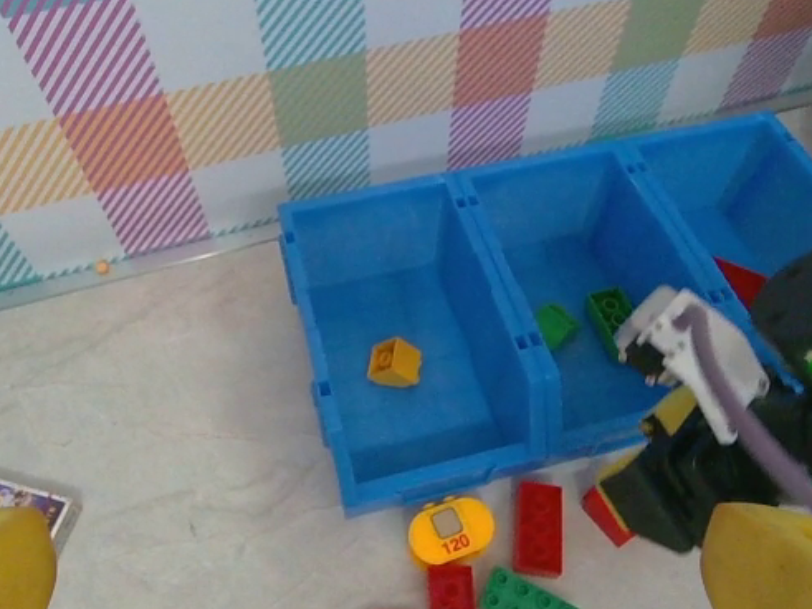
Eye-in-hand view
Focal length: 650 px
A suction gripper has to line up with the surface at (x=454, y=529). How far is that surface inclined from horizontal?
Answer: 1°.
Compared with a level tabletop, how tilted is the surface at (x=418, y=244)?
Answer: 89°.
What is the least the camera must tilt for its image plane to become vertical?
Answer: 57°.
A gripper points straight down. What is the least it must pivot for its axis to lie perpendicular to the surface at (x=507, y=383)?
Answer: 89°.
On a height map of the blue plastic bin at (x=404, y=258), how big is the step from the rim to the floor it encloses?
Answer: 11.1cm.
